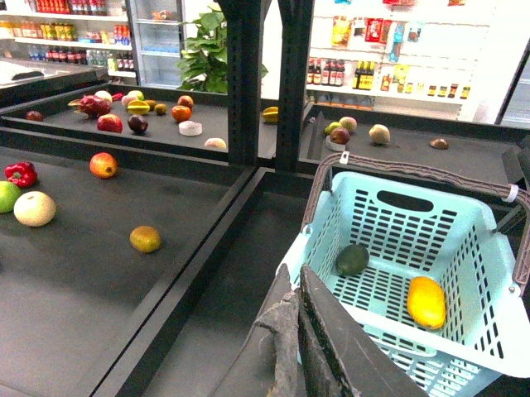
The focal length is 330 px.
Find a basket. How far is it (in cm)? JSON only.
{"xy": [416, 231], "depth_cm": 66.9}
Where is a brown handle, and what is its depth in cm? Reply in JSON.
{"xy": [426, 173], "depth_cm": 45.2}
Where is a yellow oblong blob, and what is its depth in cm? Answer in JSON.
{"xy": [426, 299], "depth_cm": 57.8}
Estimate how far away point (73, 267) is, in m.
0.695
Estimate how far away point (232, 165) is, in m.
1.001
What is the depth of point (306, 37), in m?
0.823
